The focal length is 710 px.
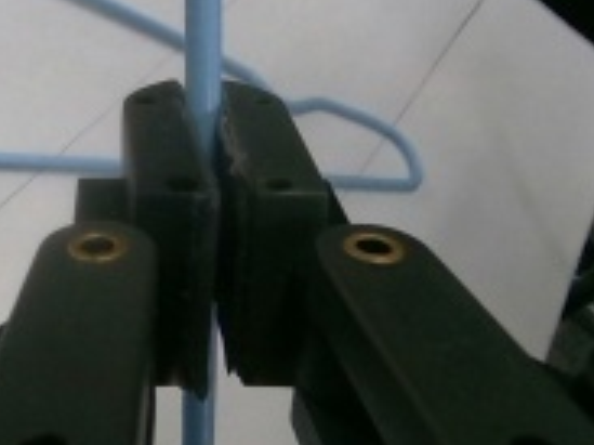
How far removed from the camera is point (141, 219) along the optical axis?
86 millimetres

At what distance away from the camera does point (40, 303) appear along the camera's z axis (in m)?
0.067

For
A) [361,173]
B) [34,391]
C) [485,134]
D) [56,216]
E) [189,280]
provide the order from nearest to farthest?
[34,391], [189,280], [56,216], [361,173], [485,134]

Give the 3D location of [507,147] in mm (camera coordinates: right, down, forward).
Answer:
(99, -37, 370)

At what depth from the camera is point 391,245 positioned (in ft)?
0.279

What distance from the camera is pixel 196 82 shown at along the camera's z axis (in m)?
0.108

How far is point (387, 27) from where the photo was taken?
1.200 feet

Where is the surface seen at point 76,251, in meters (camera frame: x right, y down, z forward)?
(-0.025, 0.003, 0.078)

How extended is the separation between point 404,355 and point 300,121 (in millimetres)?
246

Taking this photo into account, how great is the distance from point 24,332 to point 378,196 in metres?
0.255

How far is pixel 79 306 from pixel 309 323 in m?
0.030

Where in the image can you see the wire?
(206, 11)

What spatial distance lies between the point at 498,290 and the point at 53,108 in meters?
0.200

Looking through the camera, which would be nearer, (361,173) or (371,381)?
(371,381)

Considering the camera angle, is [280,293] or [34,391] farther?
[280,293]

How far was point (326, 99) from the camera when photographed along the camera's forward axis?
31.6 cm

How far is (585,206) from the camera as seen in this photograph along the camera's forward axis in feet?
1.243

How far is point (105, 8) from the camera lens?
278 millimetres
